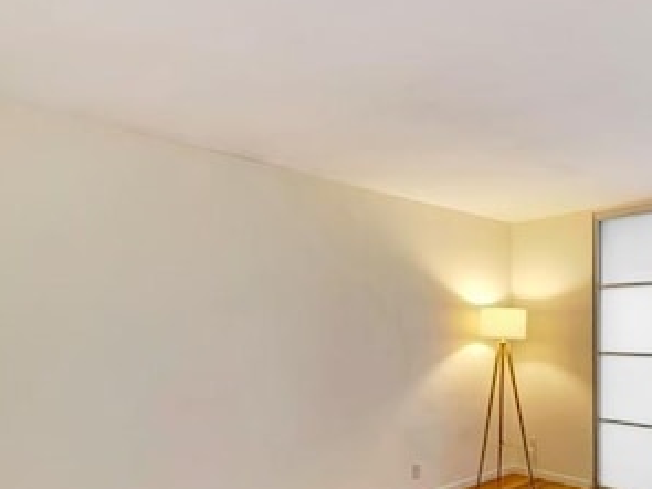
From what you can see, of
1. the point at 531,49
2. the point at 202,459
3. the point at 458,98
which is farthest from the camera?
the point at 202,459

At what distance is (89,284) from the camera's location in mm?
3157

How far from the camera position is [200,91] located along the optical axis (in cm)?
279

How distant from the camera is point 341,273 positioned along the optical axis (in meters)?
4.04

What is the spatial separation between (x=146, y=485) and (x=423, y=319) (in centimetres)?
220

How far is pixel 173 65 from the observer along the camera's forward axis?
2.56 m

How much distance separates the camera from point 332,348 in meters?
3.93

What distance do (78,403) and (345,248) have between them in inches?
72.5

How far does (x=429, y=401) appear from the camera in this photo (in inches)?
172

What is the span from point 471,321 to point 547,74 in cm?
283

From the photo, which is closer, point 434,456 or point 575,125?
point 575,125

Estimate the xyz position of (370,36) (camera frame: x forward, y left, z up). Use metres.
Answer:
(2.16, -0.19, 0.72)

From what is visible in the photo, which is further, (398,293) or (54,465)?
(398,293)

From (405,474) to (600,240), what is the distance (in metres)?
2.51

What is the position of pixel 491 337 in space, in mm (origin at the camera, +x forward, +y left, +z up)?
(4644, -1424, -790)

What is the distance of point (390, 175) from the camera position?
12.8 ft

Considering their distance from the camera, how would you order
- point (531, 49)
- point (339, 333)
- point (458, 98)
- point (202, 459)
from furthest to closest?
point (339, 333) > point (202, 459) > point (458, 98) > point (531, 49)

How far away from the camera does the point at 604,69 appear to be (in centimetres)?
218

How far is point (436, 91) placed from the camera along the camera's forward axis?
2.54m

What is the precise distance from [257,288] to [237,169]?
2.34 feet

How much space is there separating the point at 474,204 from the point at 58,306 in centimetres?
291

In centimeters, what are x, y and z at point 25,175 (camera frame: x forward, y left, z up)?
(308, 130, 28)

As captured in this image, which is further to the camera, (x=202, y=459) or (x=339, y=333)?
(x=339, y=333)
